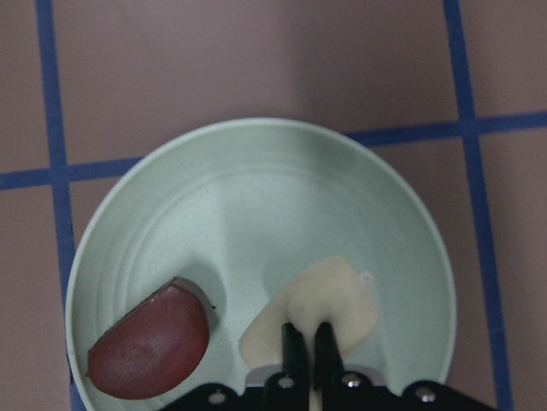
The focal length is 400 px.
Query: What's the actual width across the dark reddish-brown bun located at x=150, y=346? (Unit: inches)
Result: 1.6 inches
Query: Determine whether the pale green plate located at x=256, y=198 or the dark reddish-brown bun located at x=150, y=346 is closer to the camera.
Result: Closer: the dark reddish-brown bun
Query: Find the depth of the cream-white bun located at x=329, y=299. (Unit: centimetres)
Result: Close to 20.3 centimetres.
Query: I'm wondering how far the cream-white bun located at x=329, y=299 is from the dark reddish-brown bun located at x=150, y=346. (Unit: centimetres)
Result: Roughly 9.0 centimetres.
